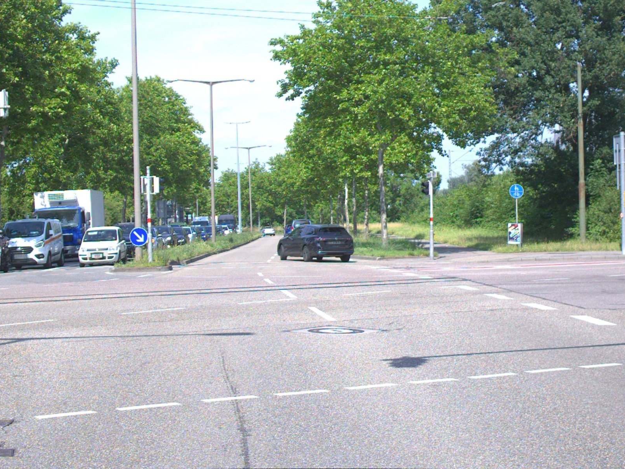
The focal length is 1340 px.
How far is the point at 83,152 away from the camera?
78353 millimetres

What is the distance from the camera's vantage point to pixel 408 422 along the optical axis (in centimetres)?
962

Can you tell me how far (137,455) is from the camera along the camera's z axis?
8.33m

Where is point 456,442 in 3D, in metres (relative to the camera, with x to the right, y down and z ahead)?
(0.95, 1.36, 8.82)

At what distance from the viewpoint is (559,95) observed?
2504 inches

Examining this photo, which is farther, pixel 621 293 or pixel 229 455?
pixel 621 293

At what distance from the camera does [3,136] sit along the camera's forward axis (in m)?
63.4

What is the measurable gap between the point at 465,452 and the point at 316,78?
50797mm

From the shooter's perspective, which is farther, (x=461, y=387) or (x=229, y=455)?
(x=461, y=387)

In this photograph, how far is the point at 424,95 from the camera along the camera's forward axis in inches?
2222

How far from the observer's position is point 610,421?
31.7 ft

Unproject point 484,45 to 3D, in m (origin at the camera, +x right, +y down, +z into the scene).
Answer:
(7.55, -8.22, 58.55)

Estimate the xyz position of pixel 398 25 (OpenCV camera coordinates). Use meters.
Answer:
(3.73, -9.02, 58.01)

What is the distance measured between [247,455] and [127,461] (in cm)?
76

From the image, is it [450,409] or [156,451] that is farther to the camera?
[450,409]

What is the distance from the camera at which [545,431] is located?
9.22m

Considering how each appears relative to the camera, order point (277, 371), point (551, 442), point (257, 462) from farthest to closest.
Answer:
point (277, 371), point (551, 442), point (257, 462)

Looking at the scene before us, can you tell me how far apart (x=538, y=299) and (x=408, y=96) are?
1319 inches

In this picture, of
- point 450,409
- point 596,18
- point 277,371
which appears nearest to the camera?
point 450,409

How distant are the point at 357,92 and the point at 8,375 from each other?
46.4 meters

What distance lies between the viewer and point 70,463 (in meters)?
8.12

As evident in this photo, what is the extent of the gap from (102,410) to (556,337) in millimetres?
7402

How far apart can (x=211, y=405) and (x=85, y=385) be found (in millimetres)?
1746
